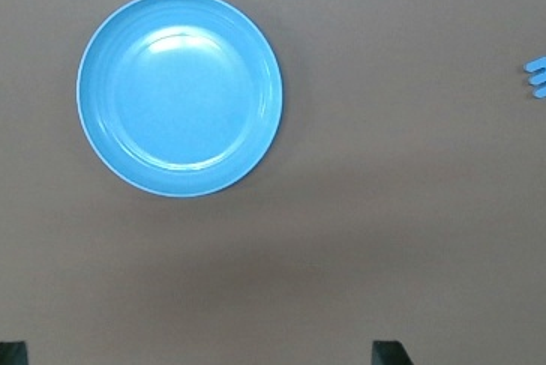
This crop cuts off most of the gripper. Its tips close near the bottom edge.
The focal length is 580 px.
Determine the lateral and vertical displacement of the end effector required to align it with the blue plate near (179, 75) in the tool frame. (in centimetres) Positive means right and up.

-4.9, 8.3

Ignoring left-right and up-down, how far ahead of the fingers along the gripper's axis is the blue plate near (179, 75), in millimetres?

416

